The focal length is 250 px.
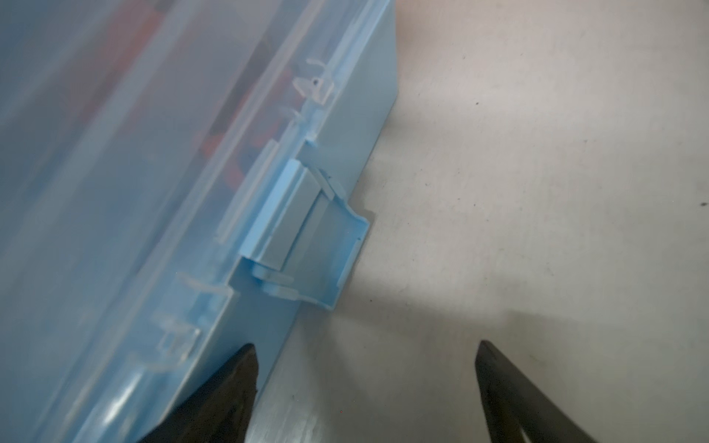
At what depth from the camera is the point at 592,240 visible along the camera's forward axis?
123 mm

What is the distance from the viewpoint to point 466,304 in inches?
4.90

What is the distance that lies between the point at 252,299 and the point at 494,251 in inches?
4.63

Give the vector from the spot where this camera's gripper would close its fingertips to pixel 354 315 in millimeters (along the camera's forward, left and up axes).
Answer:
(37, 2, 3)

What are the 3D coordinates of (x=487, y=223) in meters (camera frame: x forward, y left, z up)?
(0.136, -0.072, -0.002)

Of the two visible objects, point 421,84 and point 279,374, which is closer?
point 279,374

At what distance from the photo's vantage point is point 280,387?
0.413 ft

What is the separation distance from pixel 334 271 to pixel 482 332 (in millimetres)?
77

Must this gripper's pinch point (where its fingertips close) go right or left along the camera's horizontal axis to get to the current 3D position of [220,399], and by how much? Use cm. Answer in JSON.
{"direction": "left", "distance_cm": 4.0}

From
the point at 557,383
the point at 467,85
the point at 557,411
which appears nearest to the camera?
the point at 557,411

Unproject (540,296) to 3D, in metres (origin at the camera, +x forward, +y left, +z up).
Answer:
(0.120, -0.088, -0.035)

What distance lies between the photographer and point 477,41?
0.602 ft

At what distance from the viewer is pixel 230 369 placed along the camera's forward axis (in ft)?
0.259

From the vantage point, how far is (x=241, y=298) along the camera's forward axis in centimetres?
8.1

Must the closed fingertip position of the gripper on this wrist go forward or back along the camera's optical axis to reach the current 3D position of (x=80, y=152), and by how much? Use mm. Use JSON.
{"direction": "back", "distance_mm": 39}

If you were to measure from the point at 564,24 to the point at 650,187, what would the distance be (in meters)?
0.123

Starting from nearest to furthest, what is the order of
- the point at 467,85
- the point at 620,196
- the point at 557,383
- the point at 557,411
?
the point at 557,411 < the point at 557,383 < the point at 620,196 < the point at 467,85

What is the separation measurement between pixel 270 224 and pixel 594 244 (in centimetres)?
15.1

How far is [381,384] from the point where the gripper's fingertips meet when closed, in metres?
0.035

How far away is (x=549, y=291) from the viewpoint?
0.392ft

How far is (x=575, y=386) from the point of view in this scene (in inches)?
4.15

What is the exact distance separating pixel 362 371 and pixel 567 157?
155mm

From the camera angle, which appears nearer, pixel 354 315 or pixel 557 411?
pixel 557 411

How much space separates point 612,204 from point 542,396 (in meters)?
0.112

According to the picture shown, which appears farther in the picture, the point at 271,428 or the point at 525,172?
the point at 525,172

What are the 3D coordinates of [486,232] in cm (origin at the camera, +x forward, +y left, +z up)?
(13.4, -7.0, -0.7)

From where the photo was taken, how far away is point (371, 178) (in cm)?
15.8
